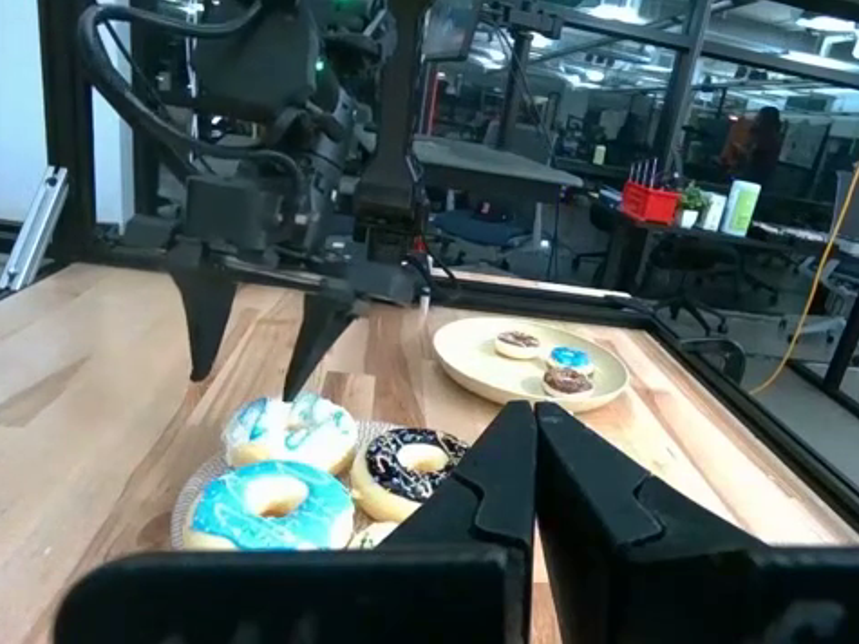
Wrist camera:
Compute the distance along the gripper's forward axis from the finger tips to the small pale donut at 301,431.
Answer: About 22.7cm.
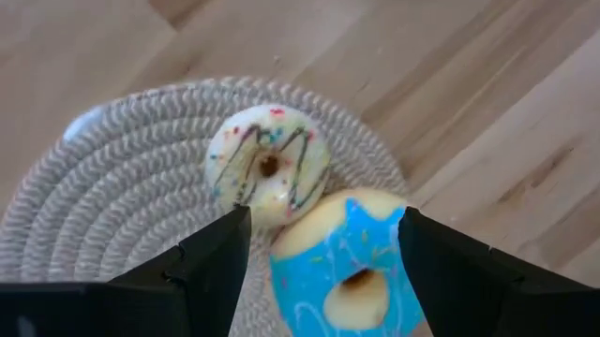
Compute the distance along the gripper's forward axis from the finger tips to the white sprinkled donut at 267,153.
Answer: About 0.9cm.
